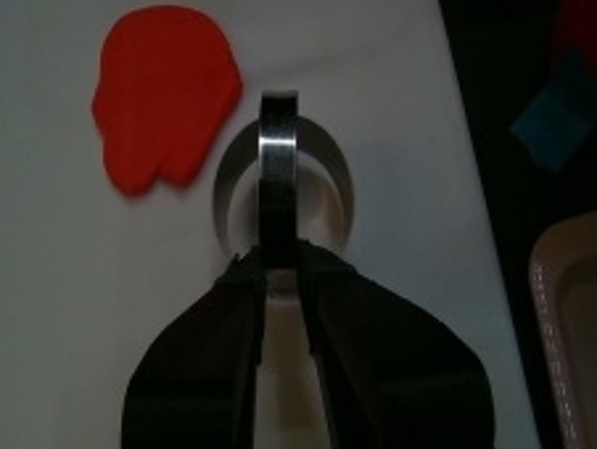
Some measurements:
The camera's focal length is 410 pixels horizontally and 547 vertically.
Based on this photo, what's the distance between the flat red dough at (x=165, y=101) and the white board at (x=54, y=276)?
roughly 92 mm
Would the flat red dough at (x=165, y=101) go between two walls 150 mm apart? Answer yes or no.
yes
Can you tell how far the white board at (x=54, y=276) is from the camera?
roughly 222 mm
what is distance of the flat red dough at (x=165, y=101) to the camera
roughly 220 mm
